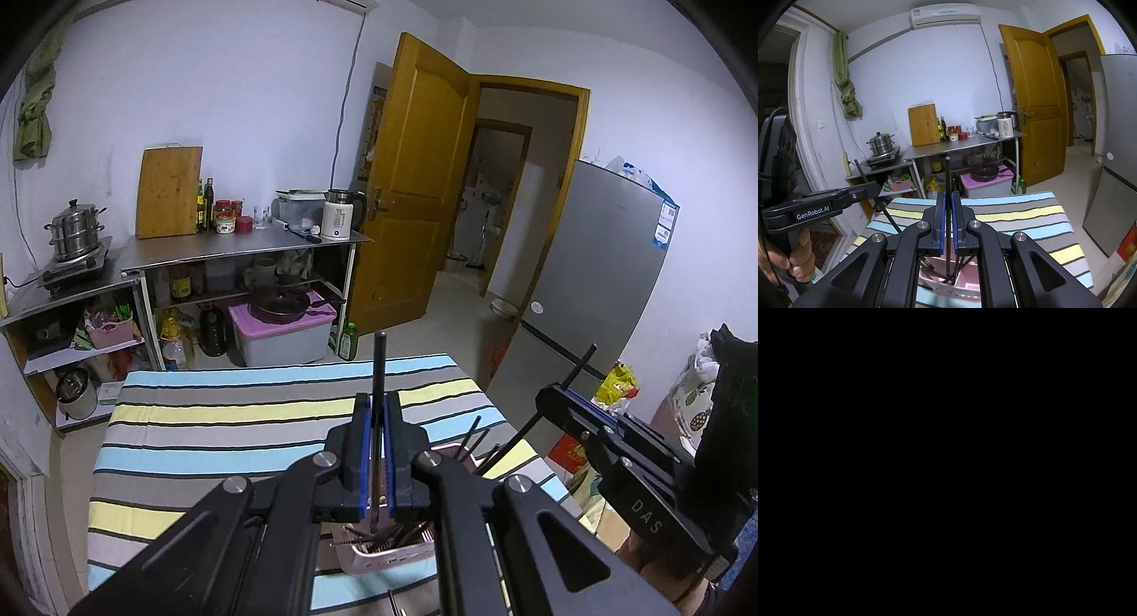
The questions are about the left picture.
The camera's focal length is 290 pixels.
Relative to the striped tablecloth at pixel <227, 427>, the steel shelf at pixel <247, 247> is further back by 68 cm.
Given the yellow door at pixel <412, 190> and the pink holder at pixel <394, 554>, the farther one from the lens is the yellow door.
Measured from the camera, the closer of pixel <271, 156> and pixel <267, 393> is pixel <267, 393>.
